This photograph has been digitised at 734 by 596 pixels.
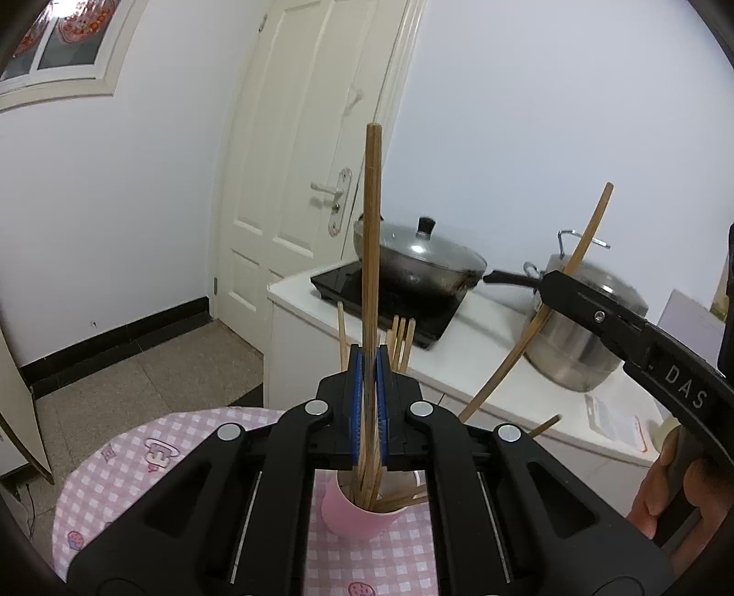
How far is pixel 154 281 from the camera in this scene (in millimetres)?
1236

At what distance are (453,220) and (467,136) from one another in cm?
26.8

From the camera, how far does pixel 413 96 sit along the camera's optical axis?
0.780 m

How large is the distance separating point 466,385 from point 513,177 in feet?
2.006

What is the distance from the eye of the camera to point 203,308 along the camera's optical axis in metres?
1.595

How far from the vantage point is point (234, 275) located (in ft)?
4.686

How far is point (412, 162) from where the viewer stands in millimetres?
846

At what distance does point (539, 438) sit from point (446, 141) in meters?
0.812

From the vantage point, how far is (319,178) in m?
1.026

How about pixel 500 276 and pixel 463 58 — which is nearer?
pixel 500 276

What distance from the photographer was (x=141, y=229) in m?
1.067

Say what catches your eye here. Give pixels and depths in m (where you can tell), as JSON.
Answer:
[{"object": "wooden chopstick", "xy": [373, 239]}, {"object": "pink cup", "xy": [355, 515], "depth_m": 0.181}, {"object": "pink checked tablecloth", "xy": [133, 458]}]

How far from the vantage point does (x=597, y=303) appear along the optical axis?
9.8cm

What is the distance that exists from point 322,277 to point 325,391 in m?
0.496

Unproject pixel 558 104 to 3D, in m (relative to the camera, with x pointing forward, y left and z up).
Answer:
(0.575, -0.557, 0.527)

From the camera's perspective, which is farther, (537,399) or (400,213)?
(400,213)

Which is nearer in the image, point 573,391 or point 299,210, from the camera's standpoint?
point 573,391

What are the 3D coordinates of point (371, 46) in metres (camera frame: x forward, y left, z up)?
(0.782, -0.006, 0.873)
